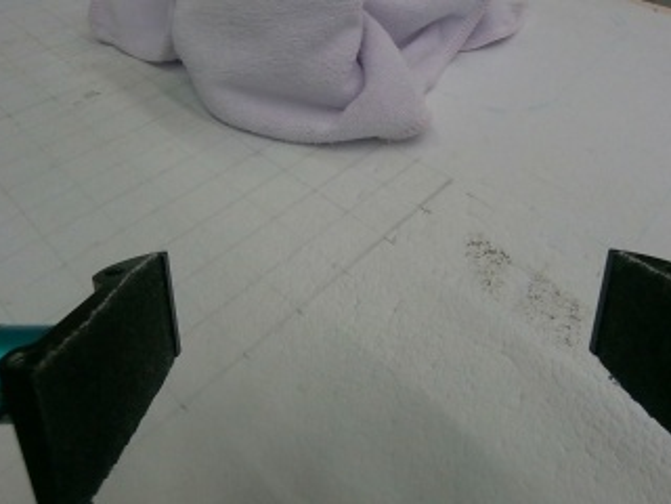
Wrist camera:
(1) From where this photo was taken, how far away is point <32, 311>? Use a full sentence.
Solution: The depth of point <32, 311> is 0.155 m.
(2) Does point <386, 280> appear closer to the camera than point <95, 454> in this picture?
Solution: No.
(3) Estimate how far from the lens point <118, 80> is. Use a full sentence.
Solution: Point <118, 80> sits 0.254 m from the camera.
(4) What's the z-distance of point <581, 91> from the camera? Use a full sentence.
Solution: The camera is separated from point <581, 91> by 0.258 m.
(5) Point <464, 124> or point <512, 360>, farther from camera? Use a full sentence.
Solution: Of point <464, 124> and point <512, 360>, the one farther from the camera is point <464, 124>.
(6) Now find how far point <512, 360> is from point <386, 280>. Use a full sentence.
Solution: The distance from point <386, 280> to point <512, 360> is 0.050 m.
